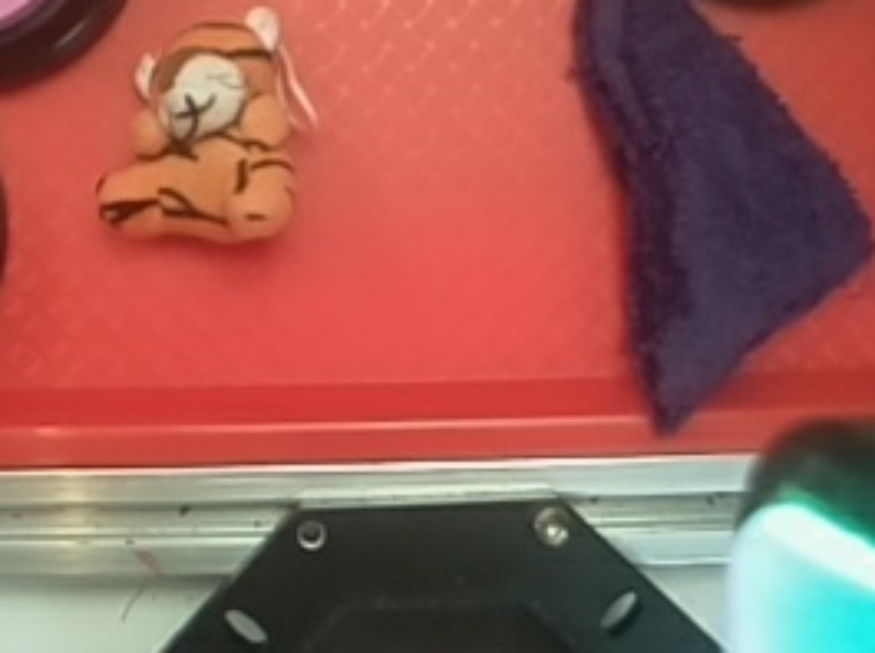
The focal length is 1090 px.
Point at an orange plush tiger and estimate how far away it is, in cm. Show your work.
Location: (209, 176)
Opposite edges: (194, 28), (194, 235)
Size in pixels = 235 - 28 = 207 px
Actual size ~ 5.1 cm
Depth = focal length * actual size / size in pixels = 1090 * 5.1 / 207 = 26.9 cm
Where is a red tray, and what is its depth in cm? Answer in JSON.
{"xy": [437, 311], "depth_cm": 28.8}
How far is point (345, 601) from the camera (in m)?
0.261
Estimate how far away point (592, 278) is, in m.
0.289
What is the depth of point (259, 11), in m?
0.276
